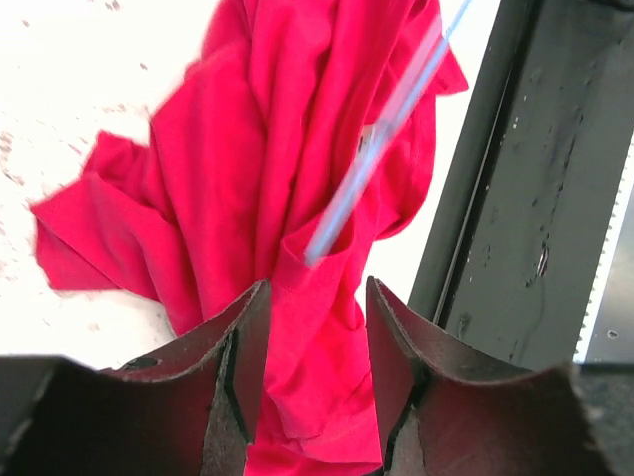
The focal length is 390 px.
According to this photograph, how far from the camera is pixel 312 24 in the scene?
232 mm

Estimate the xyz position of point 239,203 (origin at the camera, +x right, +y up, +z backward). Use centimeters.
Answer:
(-4.8, 2.1, -24.4)

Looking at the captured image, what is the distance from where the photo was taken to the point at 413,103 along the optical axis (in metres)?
0.29

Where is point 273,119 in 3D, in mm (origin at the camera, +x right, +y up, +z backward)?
(-25, 69, -229)

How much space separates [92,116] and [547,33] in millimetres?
365

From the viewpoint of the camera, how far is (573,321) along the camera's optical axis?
1.037 feet

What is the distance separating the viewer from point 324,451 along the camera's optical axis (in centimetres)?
23.7

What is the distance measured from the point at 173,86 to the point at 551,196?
0.31 m

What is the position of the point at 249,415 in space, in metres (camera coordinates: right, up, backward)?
(-0.018, -0.048, -0.106)

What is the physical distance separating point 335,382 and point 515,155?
231 millimetres

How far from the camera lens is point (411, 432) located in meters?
0.07

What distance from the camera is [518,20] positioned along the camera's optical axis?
33.0 centimetres

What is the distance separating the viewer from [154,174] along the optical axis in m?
0.23

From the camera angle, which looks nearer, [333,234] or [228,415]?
[228,415]

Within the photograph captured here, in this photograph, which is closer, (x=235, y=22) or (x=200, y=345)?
(x=200, y=345)

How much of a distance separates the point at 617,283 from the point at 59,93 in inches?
17.90

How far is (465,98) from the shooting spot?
1.029 feet

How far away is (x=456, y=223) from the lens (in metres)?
0.31

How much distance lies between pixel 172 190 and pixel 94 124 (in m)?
0.10

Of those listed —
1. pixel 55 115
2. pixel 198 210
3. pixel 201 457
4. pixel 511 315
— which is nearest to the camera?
pixel 201 457

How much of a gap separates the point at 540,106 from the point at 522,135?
30 millimetres

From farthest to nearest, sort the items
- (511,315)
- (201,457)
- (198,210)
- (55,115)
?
(511,315)
(55,115)
(198,210)
(201,457)

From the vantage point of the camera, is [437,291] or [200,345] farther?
[437,291]
